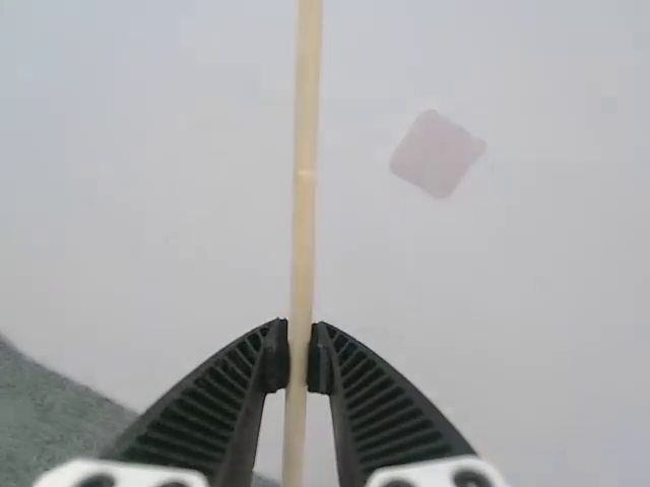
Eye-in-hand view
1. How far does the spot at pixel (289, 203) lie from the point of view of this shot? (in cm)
Approx. 38.1 centimetres.
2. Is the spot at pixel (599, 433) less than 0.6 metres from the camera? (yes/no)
Yes.
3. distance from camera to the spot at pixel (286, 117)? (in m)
Approx. 0.363 metres.
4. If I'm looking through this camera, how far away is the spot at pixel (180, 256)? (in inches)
Approx. 16.1 inches.
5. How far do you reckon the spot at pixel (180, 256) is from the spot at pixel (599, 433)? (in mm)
Approx. 402 millimetres.
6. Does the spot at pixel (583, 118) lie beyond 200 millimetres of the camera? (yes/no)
Yes.
